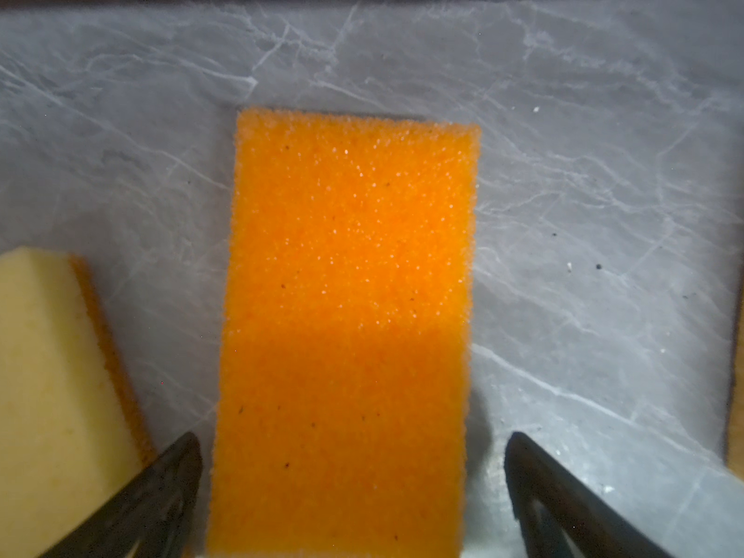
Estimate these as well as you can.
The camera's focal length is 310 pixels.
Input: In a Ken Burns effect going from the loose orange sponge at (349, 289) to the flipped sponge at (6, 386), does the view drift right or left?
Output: left
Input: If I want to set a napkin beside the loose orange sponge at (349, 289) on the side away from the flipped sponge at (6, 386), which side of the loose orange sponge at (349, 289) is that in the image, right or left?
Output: right
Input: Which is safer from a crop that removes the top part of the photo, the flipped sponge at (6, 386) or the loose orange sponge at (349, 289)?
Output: the flipped sponge
